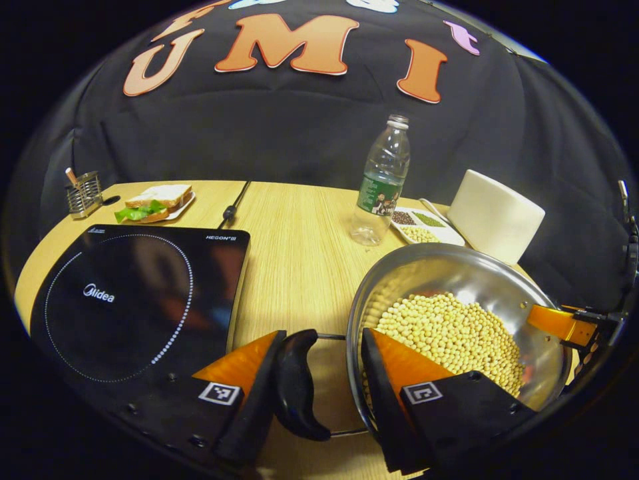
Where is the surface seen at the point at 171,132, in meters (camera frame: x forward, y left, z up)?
(0.408, 0.409, 0.341)

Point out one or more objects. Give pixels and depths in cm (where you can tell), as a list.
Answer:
- induction cooktop (140, 300)
- bottle (383, 180): 22.8 cm

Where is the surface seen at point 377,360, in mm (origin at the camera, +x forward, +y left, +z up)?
(93, -31, -72)

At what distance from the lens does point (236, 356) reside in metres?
0.096

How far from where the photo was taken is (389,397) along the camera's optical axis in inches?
2.38

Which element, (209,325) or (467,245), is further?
(467,245)

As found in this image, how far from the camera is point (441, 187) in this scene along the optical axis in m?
0.604

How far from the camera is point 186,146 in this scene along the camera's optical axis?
443mm

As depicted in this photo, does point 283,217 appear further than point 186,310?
Yes

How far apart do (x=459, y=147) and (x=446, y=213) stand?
273 mm

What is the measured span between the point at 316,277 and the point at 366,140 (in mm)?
456

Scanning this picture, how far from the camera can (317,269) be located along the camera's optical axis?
234 millimetres

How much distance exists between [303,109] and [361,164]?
0.227 meters

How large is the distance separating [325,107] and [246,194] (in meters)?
0.316

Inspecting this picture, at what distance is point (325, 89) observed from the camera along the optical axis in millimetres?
395

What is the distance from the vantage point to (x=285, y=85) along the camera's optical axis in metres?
0.378

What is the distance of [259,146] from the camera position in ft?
1.568

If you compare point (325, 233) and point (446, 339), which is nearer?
point (446, 339)
